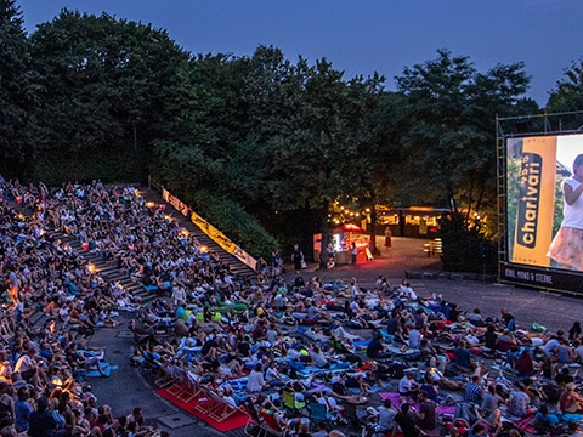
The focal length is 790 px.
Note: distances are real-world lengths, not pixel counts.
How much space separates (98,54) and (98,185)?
7.63 meters

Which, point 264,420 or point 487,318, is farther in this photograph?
point 487,318

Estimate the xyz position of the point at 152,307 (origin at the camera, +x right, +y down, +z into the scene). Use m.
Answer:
(-3.54, 2.28, 19.88)

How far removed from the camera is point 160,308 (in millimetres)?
19570

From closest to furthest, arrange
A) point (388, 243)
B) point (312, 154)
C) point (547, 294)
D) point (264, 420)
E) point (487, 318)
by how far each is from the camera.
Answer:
point (264, 420) < point (487, 318) < point (547, 294) < point (312, 154) < point (388, 243)

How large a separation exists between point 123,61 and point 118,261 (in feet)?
48.2

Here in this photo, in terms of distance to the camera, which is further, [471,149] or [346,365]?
[471,149]

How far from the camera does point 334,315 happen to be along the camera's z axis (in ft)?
68.6

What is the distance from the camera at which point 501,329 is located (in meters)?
18.8

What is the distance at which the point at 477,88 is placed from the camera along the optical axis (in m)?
31.7

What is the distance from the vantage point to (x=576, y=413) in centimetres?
1351

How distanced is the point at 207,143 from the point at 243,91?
9.88ft

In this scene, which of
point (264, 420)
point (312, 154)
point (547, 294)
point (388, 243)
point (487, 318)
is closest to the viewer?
point (264, 420)

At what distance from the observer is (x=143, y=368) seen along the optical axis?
617 inches

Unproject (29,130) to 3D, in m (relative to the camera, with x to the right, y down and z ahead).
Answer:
(-10.91, -3.72, 31.73)

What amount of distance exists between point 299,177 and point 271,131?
9.45ft

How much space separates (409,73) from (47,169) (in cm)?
1570

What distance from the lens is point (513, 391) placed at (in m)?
13.9

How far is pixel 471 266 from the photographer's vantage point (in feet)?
105

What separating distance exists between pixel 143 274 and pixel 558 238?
12404 mm

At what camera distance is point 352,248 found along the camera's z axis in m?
36.6

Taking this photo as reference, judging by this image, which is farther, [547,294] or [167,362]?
[547,294]

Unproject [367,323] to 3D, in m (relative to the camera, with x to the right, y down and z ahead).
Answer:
(1.74, 2.55, 19.98)
